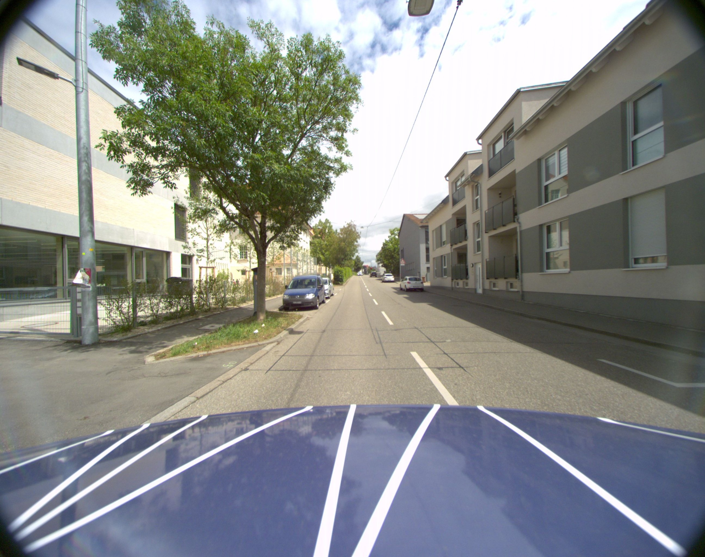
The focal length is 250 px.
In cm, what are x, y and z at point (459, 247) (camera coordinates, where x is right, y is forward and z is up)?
(832, 1951, 269)

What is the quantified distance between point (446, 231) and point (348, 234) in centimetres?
1814

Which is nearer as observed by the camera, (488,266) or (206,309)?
(206,309)

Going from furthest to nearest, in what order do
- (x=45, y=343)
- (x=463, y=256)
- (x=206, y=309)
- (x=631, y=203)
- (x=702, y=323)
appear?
1. (x=463, y=256)
2. (x=206, y=309)
3. (x=631, y=203)
4. (x=45, y=343)
5. (x=702, y=323)

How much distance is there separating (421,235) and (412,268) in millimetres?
8492

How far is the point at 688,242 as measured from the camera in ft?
19.6

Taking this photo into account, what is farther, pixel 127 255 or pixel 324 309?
pixel 127 255

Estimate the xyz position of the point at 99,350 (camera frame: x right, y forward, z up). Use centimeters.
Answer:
(-593, 578, -161)

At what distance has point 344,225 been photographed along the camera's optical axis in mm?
40527

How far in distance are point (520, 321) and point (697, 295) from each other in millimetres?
3926

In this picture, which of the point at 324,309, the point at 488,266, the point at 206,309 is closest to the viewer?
the point at 206,309

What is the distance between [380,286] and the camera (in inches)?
1252

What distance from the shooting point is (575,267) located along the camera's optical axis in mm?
9137

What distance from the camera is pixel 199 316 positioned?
982 cm

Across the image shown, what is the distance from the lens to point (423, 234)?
39.1 m

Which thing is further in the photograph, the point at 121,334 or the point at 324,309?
the point at 324,309

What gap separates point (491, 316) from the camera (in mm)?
10147

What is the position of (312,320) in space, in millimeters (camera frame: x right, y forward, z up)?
(-1682, 9983, -1573)

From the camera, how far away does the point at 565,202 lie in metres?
9.46

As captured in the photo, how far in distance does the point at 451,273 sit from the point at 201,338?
19323 millimetres

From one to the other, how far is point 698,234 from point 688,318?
200 centimetres

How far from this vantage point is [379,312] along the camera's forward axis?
11.5 m

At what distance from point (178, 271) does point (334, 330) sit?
15.6m
